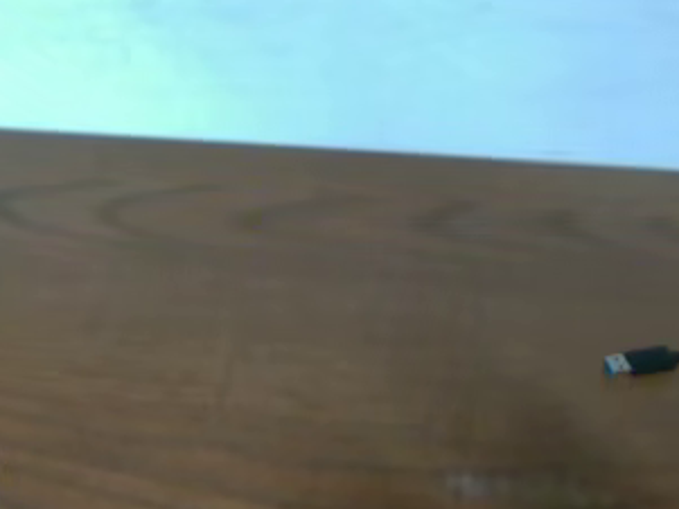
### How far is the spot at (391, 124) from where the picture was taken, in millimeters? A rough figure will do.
595mm

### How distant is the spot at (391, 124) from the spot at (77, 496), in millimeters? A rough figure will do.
365mm

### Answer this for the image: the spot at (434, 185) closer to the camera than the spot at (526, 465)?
no

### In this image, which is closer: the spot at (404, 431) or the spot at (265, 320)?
the spot at (404, 431)

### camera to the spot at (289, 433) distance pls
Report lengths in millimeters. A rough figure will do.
395mm

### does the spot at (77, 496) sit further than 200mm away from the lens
yes

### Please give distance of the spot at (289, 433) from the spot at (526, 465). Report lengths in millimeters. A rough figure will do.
125mm

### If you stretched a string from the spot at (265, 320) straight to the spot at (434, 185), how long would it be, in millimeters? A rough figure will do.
190mm

